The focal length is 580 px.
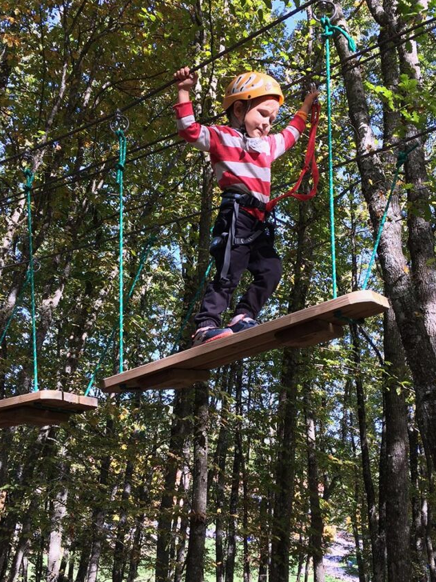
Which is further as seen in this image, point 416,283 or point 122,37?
point 122,37

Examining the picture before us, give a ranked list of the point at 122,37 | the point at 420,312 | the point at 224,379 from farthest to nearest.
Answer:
the point at 224,379
the point at 122,37
the point at 420,312

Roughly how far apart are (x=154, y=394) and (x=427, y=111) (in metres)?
12.3

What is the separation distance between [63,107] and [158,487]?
660 centimetres

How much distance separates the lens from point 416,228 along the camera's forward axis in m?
6.45

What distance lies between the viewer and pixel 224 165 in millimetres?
3678

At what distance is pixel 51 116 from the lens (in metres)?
8.15

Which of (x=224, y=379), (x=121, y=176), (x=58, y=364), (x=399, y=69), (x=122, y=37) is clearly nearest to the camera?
(x=121, y=176)

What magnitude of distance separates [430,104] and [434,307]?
203 cm

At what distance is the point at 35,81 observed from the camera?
41.8 ft

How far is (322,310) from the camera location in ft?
8.59

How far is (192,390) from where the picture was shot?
31.8ft

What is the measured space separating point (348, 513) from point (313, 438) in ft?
28.1

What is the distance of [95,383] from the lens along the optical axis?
43.3ft

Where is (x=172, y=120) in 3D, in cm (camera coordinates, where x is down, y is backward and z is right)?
(-285, -980, -76)

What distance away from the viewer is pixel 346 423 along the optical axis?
23354 mm

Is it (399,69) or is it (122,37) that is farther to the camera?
(122,37)

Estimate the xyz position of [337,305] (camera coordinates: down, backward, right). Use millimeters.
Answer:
(63, -2557, 528)

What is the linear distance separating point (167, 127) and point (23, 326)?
6.40 meters

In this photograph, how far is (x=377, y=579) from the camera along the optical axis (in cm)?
1357

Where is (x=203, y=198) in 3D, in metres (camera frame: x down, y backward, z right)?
(-1.32, -8.39, -0.21)

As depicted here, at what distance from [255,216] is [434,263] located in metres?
3.10

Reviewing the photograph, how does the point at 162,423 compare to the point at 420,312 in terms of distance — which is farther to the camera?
the point at 162,423
